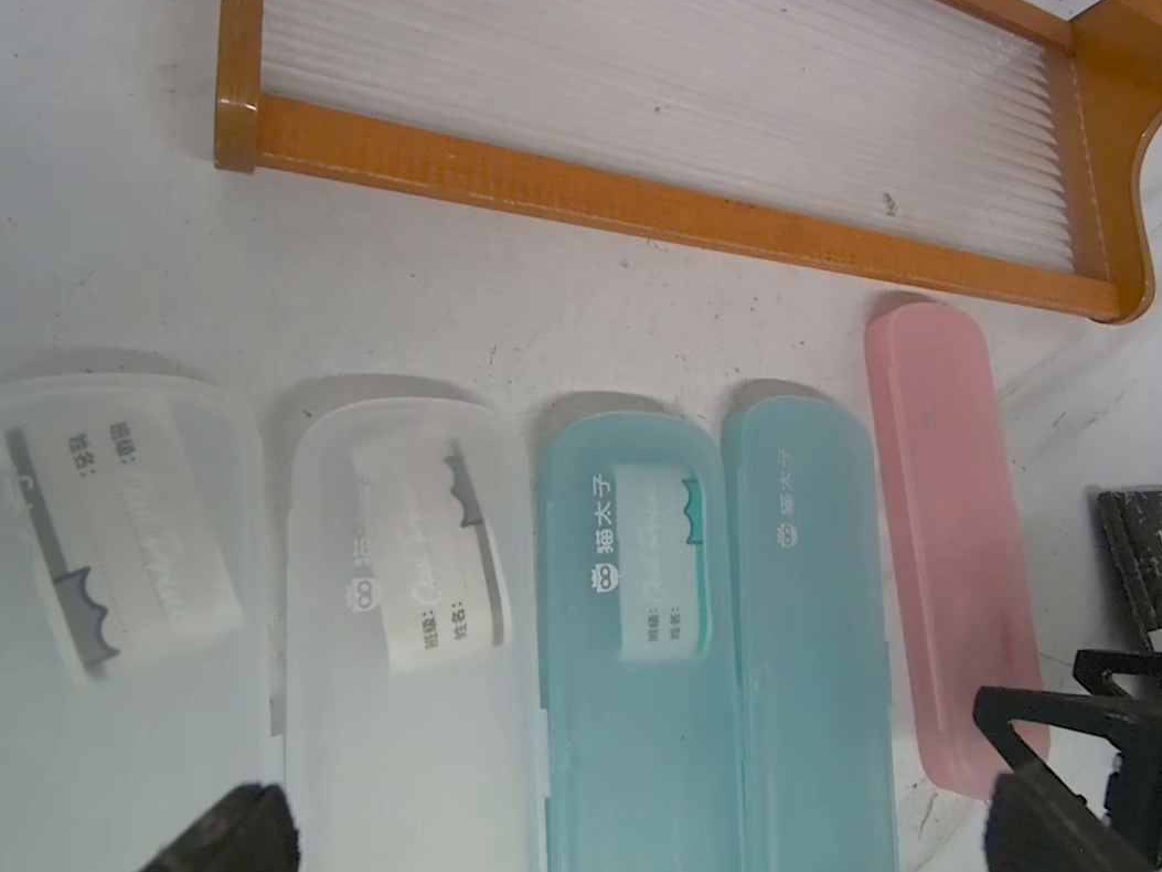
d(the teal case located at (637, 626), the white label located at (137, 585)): 163 mm
